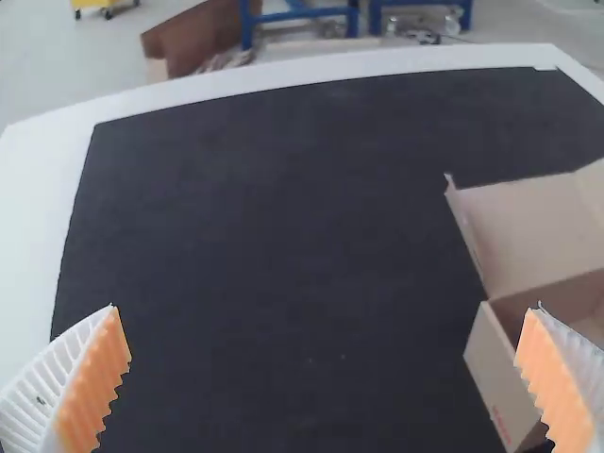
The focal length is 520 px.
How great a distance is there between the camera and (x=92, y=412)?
0.10m

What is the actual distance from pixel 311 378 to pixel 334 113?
51.0 cm

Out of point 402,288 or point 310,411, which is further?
point 402,288

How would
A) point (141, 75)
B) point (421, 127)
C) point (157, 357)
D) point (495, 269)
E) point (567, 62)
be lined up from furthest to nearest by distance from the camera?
1. point (141, 75)
2. point (567, 62)
3. point (421, 127)
4. point (157, 357)
5. point (495, 269)

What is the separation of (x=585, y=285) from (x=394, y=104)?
20.50 inches

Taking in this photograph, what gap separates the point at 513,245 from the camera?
1.518 feet

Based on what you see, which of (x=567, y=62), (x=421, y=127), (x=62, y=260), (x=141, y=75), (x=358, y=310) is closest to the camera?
(x=358, y=310)

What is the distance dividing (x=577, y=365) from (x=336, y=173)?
0.64m

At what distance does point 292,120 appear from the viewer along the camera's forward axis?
84.4cm

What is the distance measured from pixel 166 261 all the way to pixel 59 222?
21.4 cm

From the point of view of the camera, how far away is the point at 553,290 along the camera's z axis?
17.65 inches

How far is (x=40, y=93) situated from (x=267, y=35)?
161.1 centimetres

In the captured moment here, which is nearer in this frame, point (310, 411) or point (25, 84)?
point (310, 411)

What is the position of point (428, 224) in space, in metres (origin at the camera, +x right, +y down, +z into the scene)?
(0.129, -0.015, 0.642)

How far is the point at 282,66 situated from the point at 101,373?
991mm

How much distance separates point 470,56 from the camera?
1.06m

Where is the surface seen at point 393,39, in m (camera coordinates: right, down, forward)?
(0.422, -1.231, 3.036)

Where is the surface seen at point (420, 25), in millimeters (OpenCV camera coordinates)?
(650, -1440, 3264)

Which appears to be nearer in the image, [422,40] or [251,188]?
[251,188]

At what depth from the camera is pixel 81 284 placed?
0.57m

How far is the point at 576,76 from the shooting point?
101.2 centimetres

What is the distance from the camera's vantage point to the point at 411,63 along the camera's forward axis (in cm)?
102.1

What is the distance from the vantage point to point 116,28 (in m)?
3.74
